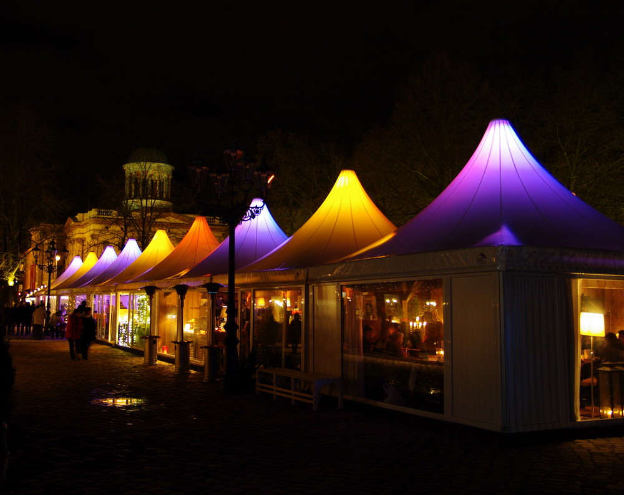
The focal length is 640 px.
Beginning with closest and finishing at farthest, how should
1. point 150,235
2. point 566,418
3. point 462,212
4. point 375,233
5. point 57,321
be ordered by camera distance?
point 566,418
point 462,212
point 375,233
point 57,321
point 150,235

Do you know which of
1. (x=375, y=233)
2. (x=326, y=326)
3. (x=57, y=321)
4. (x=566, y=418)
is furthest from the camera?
(x=57, y=321)

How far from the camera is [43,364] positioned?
58.1ft

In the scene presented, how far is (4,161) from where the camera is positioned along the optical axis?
39312mm

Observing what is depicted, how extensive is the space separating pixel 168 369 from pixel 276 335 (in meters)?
4.76

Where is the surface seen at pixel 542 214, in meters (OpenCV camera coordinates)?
(3.22, -0.47, 8.95)

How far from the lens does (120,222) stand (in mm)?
45562

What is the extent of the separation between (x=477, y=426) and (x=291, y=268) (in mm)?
5441

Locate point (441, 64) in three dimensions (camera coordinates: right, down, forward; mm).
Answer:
(5232, -7400, 25859)

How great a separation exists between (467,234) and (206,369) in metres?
7.76

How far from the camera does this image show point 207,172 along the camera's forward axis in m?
12.6

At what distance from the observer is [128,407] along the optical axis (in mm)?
10609

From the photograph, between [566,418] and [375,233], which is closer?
[566,418]

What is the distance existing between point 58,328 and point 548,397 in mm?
27187

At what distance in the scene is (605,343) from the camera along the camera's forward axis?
8.95 m

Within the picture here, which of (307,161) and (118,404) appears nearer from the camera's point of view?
(118,404)

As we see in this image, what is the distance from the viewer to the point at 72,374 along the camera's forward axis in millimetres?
15422

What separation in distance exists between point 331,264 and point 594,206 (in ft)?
45.6

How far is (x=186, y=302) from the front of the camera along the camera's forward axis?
18625 mm

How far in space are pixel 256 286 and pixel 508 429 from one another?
24.7 ft

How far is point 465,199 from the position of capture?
9859 millimetres

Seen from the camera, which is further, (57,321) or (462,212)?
(57,321)

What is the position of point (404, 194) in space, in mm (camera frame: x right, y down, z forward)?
(3834, -2196, 26656)
